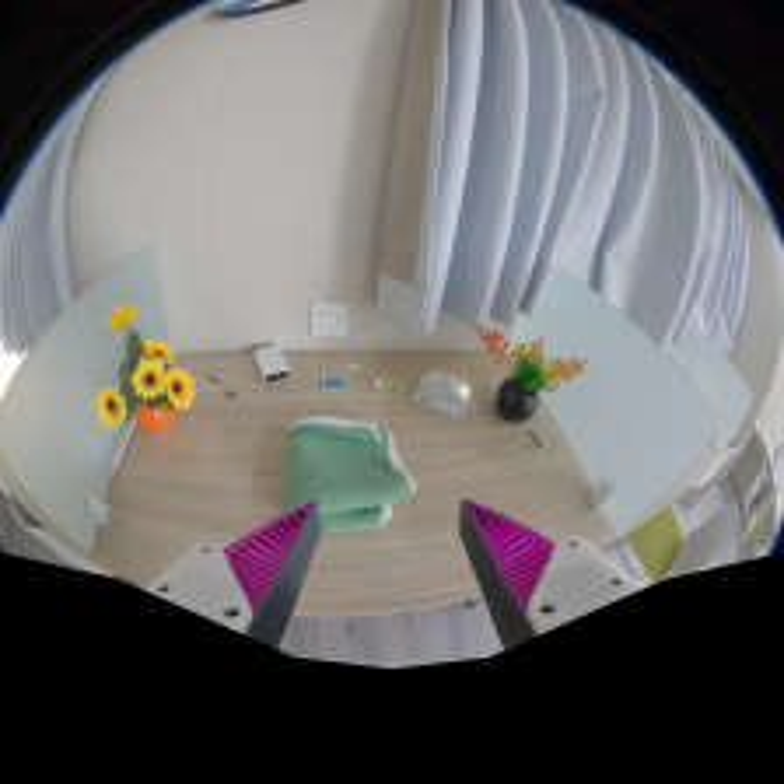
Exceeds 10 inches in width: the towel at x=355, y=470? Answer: No.
